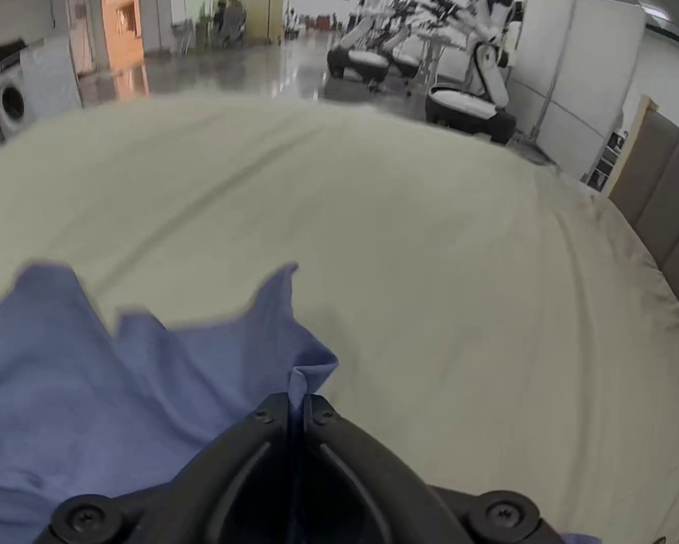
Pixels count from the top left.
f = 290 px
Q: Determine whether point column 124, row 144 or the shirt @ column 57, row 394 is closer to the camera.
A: the shirt @ column 57, row 394
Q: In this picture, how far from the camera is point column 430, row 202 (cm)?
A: 37.9 cm
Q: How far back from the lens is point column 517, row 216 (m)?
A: 0.412 m
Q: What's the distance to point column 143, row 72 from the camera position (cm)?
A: 343.2 cm
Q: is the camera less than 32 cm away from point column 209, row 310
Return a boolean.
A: true
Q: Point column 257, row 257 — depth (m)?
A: 0.260 m
